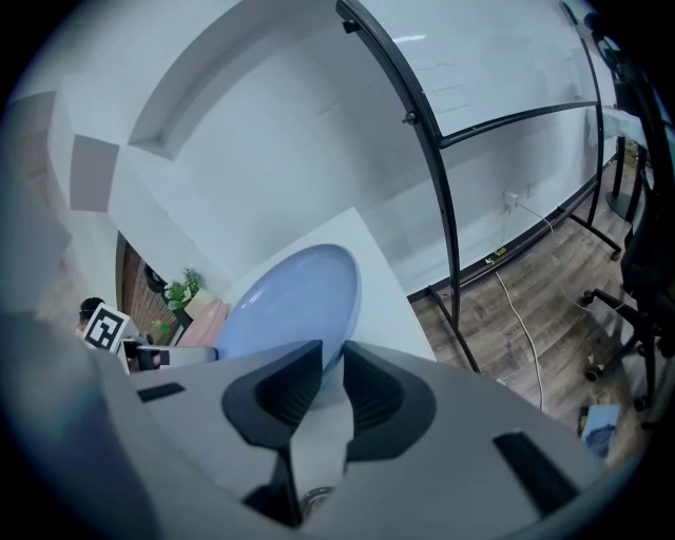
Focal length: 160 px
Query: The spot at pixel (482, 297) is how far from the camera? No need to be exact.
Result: approximately 0.71 meters
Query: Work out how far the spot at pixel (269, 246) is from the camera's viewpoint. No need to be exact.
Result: approximately 0.66 meters
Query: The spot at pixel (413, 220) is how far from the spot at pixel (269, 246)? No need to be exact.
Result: approximately 0.62 meters
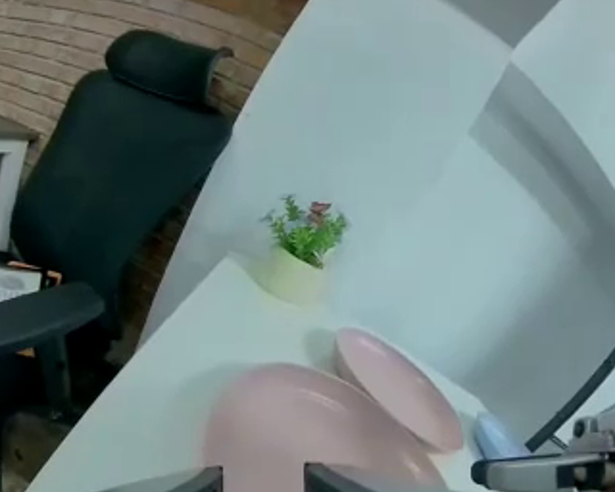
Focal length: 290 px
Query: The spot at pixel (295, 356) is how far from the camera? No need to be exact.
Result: approximately 0.35 meters
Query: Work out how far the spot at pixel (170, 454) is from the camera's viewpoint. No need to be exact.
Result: approximately 0.14 meters
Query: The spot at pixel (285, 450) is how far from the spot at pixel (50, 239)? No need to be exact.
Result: approximately 0.73 meters
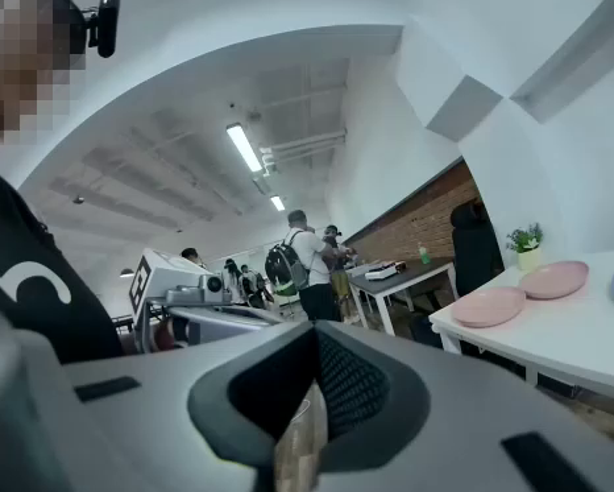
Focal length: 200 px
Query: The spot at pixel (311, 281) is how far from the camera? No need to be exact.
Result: approximately 1.68 meters
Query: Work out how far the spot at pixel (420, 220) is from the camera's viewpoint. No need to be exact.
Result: approximately 1.85 meters
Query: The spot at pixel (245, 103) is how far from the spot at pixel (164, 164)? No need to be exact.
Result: approximately 1.83 meters
